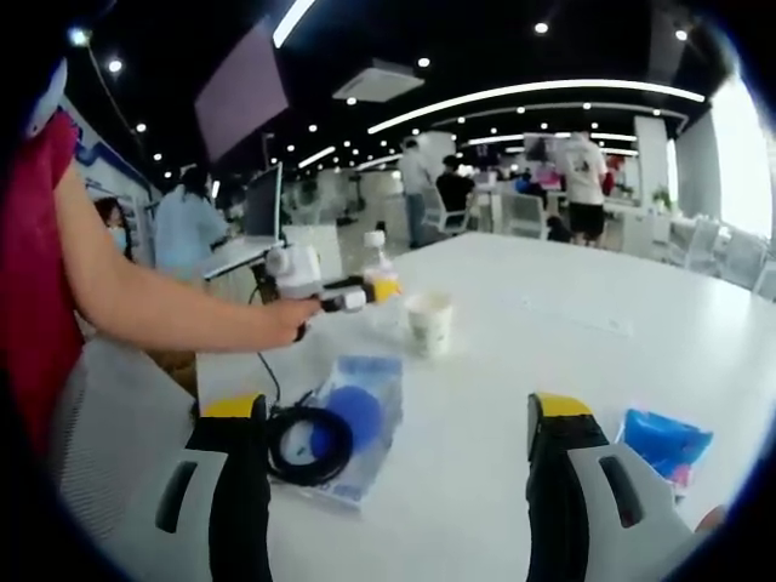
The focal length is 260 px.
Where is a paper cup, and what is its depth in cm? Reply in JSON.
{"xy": [429, 309], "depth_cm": 37.7}
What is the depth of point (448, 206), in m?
2.862
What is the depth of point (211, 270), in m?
0.575
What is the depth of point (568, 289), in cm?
50.8
